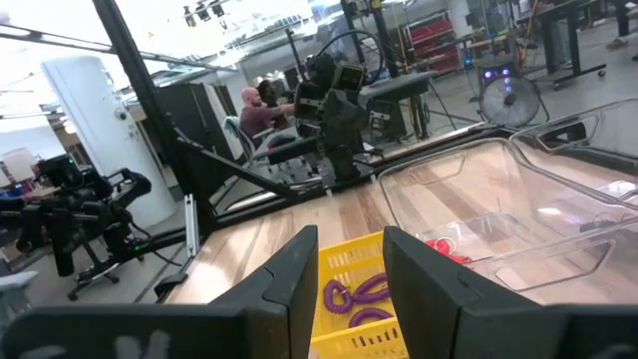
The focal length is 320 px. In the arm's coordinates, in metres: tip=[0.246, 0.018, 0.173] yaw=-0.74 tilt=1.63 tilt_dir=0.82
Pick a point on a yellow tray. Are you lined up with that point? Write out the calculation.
Yellow tray: at (351, 259)
Spot straight below the gripper: below the image
Gap right in the image ≈ -0.021 m
Gap up in the image ≈ 0.259 m
Image right, in the arm's axes = (cos(yaw), sin(yaw)) = (cos(-0.74), sin(-0.74)) = (0.738, -0.674)
Image up, in the arm's axes = (-sin(yaw), cos(yaw)) = (0.674, 0.738)
Move = gap right * image right + gap up * image up = -0.021 * (0.738, -0.674) + 0.259 * (0.674, 0.738) = (0.159, 0.205) m
Goal = tip + move = (0.246, 0.018) + (0.159, 0.205) = (0.405, 0.223) m
Distance to move = sqrt(0.159^2 + 0.205^2) = 0.259 m
Lined up (within 0.02 m)? 0.259 >= 0.02, so no
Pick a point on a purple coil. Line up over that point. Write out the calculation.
Purple coil: at (337, 308)
Spot straight below the gripper: below the image
Gap right in the image ≈ -0.046 m
Gap up in the image ≈ 0.196 m
Image right, in the arm's axes = (cos(yaw), sin(yaw)) = (cos(-0.74), sin(-0.74)) = (0.738, -0.674)
Image up, in the arm's axes = (-sin(yaw), cos(yaw)) = (0.674, 0.738)
Move = gap right * image right + gap up * image up = -0.046 * (0.738, -0.674) + 0.196 * (0.674, 0.738) = (0.098, 0.176) m
Goal = tip + move = (0.246, 0.018) + (0.098, 0.176) = (0.344, 0.194) m
Distance to move = sqrt(0.098^2 + 0.176^2) = 0.201 m
Already lined up (within 0.02 m)? 0.201 >= 0.02, so no
